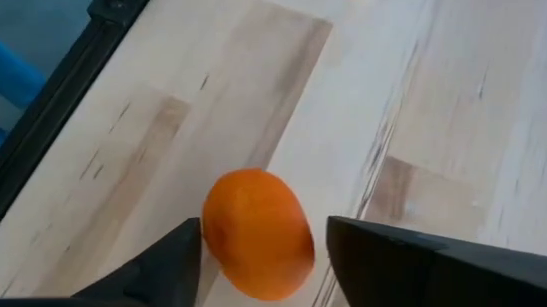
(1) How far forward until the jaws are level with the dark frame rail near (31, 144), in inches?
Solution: 1.8 inches
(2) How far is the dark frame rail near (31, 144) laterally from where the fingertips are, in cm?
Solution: Left: 10.4 centimeters
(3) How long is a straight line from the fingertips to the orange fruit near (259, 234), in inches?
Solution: 0.4 inches
